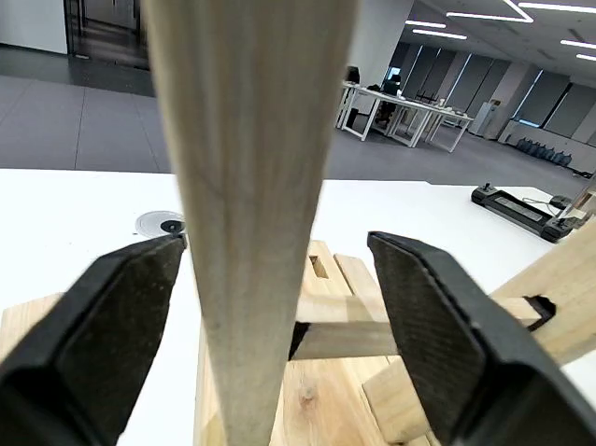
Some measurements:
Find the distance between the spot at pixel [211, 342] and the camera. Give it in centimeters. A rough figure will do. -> around 7 cm
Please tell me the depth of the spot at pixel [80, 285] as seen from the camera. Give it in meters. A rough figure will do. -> around 0.06 m
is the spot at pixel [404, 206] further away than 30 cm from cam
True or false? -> true
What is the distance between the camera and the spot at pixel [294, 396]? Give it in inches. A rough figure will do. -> around 7 in
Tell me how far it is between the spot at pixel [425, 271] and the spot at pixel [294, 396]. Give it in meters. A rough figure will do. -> around 0.17 m
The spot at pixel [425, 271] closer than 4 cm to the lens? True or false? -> false
